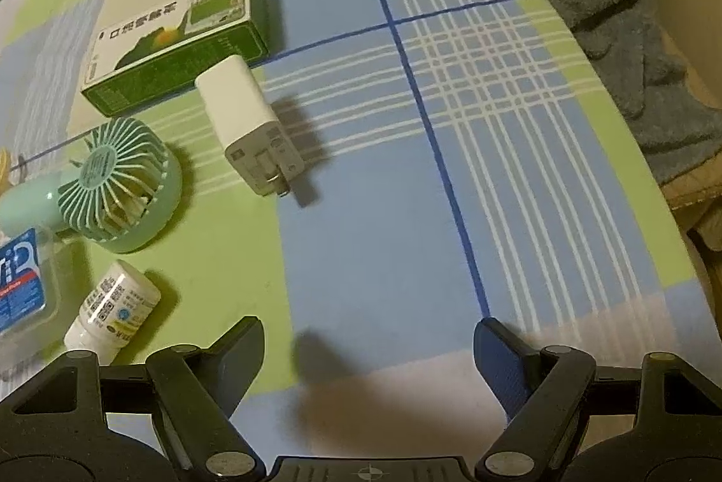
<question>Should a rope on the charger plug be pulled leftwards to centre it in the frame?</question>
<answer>no</answer>
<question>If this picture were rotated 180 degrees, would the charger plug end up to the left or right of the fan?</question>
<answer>left</answer>
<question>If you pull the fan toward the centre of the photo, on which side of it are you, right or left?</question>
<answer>right</answer>
